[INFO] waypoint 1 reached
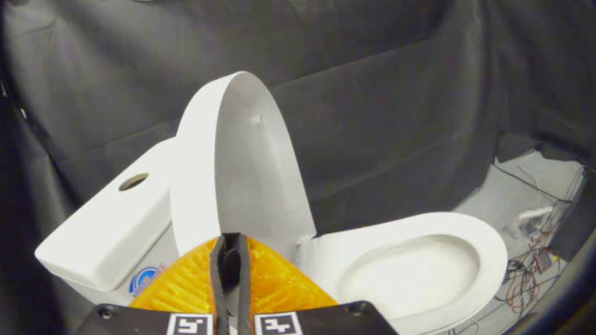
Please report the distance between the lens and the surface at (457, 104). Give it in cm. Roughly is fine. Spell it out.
Eighty centimetres.
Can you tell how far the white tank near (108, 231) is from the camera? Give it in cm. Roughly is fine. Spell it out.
Twenty centimetres.
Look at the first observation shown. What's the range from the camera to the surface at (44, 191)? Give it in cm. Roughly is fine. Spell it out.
Thirty-eight centimetres.
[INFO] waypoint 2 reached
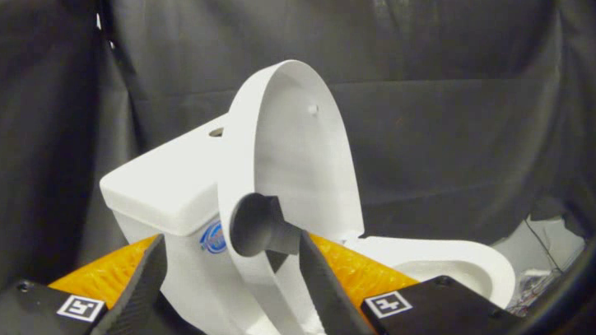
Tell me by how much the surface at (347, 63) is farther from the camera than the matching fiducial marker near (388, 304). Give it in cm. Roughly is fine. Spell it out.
Fifty centimetres.
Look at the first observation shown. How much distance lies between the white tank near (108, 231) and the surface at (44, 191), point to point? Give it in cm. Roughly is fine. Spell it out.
Forty centimetres.
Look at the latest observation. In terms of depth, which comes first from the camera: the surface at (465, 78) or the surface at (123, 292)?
The surface at (123, 292).
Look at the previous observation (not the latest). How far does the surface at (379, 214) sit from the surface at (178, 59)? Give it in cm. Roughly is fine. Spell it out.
Seventy-eight centimetres.
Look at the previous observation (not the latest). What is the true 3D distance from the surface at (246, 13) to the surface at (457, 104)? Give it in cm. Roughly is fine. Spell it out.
Seventy-five centimetres.
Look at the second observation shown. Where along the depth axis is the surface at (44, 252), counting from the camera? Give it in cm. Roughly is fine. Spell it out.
Twenty-eight centimetres.
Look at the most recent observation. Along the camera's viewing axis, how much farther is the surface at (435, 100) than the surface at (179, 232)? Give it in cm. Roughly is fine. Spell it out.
Forty-three centimetres.
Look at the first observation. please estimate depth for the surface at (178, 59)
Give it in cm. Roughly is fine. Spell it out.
Fifty centimetres.
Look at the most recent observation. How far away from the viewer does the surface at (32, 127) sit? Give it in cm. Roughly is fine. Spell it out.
Twenty-seven centimetres.
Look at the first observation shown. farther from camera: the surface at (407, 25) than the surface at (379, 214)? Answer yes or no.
No.
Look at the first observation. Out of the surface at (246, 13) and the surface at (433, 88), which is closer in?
The surface at (246, 13).
